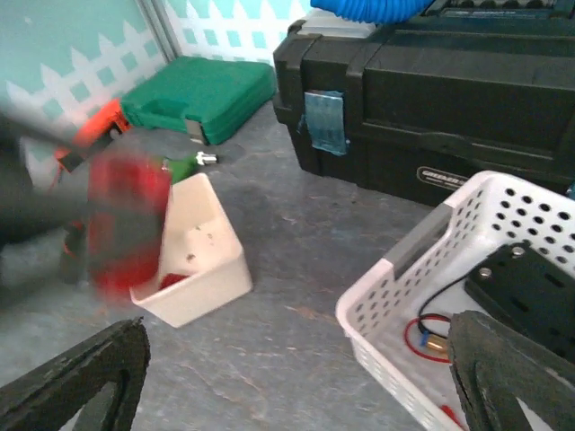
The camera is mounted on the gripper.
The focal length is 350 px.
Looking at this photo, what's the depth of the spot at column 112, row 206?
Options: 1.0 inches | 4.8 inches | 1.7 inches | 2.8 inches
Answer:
4.8 inches
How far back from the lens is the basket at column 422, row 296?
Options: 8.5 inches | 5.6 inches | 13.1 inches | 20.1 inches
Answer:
13.1 inches
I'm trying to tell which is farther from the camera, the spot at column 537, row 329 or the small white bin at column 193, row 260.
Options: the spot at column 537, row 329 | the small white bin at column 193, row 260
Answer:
the small white bin at column 193, row 260
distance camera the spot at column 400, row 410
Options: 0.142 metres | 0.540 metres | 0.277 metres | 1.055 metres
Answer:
0.277 metres
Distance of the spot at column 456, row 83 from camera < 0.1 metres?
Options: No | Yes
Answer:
No
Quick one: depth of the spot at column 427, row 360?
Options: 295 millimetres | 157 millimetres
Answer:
295 millimetres
